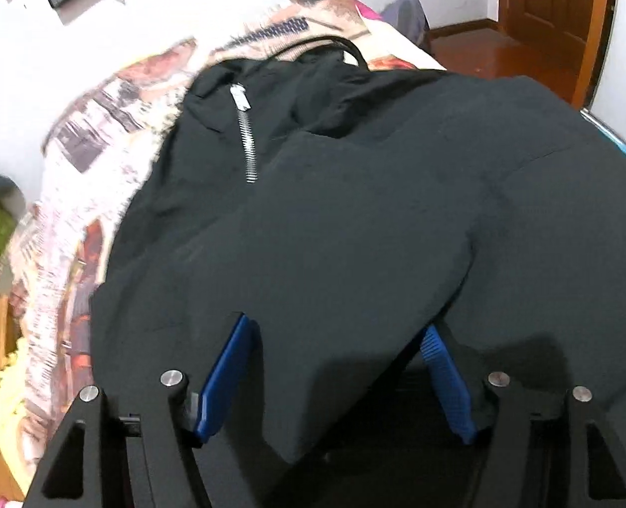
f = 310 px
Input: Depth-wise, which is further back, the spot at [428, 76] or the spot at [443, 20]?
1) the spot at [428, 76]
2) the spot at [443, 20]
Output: 2
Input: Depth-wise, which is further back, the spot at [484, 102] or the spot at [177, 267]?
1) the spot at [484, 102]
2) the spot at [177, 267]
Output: 2
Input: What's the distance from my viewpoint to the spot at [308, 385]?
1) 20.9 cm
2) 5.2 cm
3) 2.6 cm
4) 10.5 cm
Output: 4
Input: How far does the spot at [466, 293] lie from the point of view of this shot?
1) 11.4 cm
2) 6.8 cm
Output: 1
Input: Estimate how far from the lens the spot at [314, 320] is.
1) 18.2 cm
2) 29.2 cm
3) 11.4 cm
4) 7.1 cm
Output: 3
